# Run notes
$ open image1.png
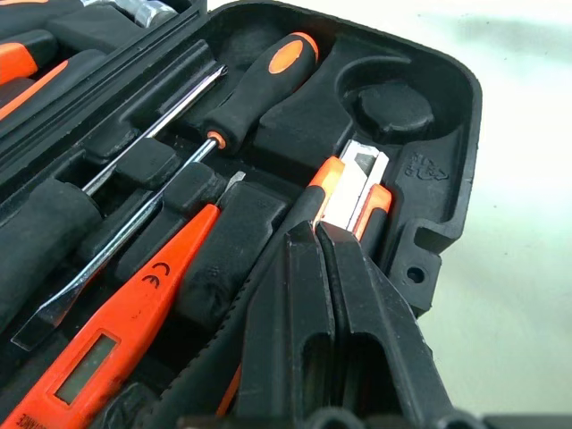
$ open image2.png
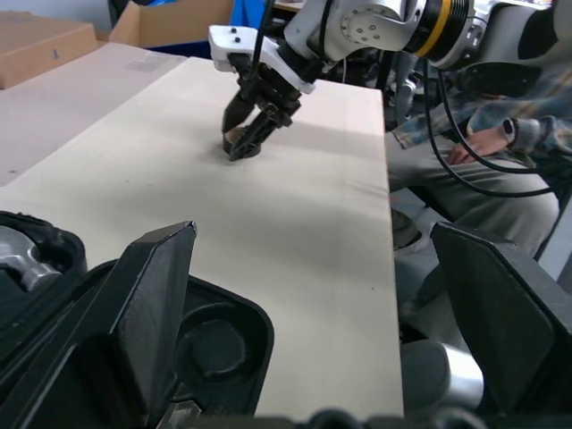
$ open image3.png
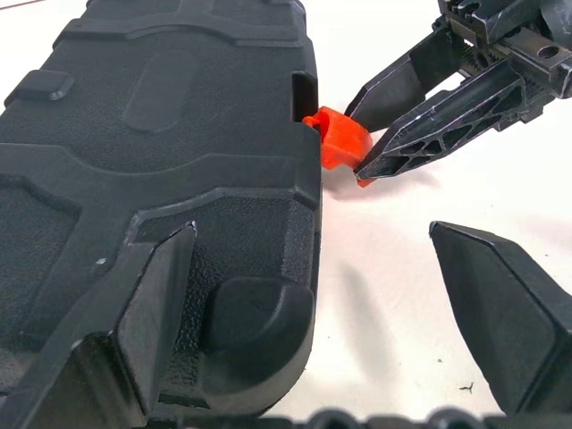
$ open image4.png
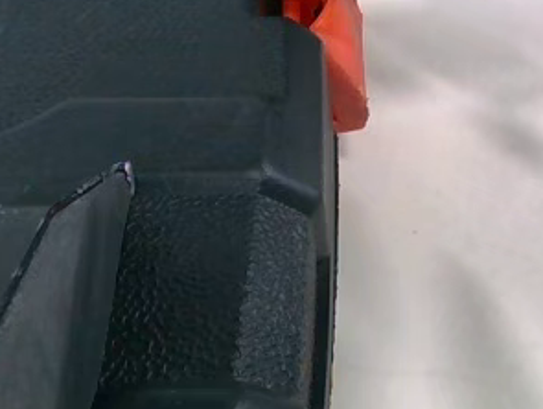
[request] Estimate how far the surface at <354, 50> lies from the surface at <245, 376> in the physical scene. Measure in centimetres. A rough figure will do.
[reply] Approx. 8 cm
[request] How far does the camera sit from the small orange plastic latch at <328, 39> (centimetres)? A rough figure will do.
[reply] Approx. 14 cm
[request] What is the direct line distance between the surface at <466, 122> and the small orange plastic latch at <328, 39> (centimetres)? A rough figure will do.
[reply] Approx. 7 cm
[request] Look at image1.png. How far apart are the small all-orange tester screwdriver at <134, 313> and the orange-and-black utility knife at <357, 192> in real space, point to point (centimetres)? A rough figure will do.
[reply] Approx. 8 cm
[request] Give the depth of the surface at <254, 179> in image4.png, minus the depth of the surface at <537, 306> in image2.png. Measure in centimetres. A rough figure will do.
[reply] 4 cm
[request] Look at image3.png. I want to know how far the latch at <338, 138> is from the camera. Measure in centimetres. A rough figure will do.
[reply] Approx. 16 cm
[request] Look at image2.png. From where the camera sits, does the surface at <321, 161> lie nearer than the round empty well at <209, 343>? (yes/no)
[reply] No
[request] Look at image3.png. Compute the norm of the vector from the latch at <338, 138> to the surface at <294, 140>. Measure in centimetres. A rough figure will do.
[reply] Approx. 4 cm
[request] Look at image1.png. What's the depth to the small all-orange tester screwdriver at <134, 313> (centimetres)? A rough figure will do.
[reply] Approx. 10 cm
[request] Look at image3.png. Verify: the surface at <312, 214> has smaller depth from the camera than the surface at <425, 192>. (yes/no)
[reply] Yes
